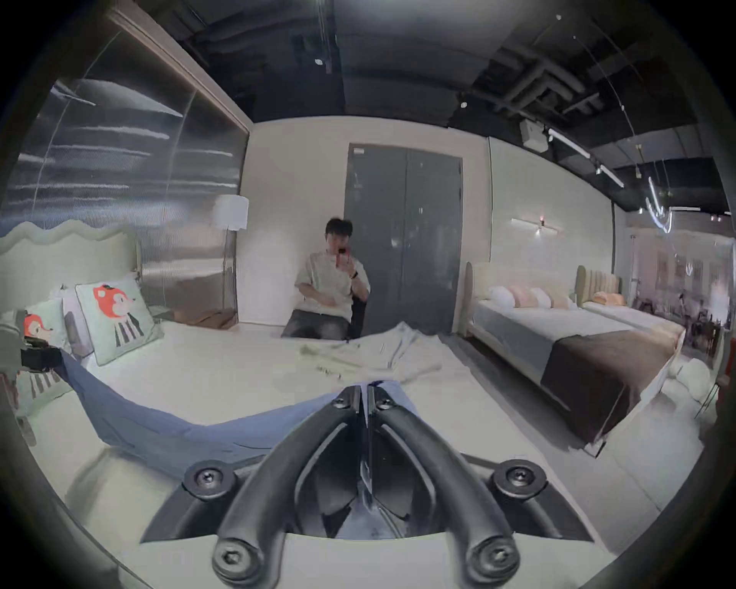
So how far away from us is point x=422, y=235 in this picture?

About 96.5 in from the camera.

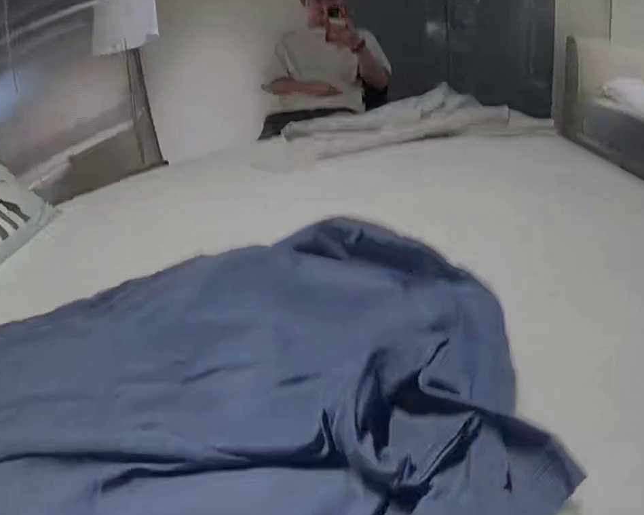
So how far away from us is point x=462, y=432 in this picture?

About 5.8 in from the camera.

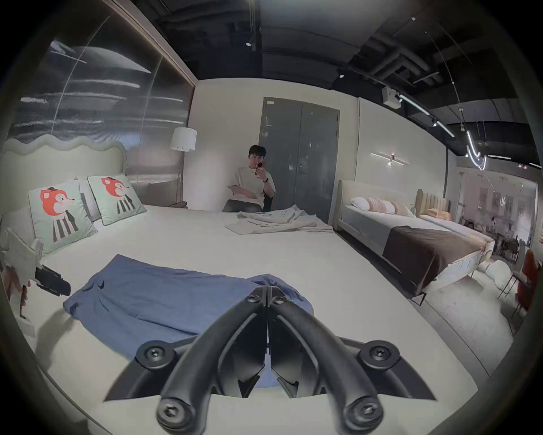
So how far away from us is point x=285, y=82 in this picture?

About 89.4 in from the camera.

